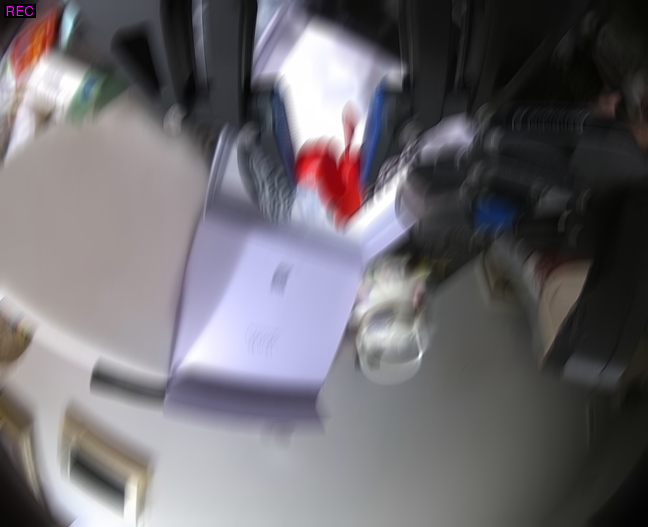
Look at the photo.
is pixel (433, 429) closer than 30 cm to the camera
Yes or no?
No.

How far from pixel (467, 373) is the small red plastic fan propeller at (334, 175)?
78.7 cm.

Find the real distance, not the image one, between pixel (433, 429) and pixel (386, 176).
63.9 cm.

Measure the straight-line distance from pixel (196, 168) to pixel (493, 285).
106.0 cm.

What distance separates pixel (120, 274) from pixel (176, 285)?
8.7 cm.

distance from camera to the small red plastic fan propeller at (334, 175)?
10.2 cm.

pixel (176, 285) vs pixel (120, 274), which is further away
Pixel (176, 285).

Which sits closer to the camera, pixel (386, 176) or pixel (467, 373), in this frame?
Pixel (386, 176).

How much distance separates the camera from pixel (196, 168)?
24.2 cm.

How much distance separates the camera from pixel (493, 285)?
86.1 cm.

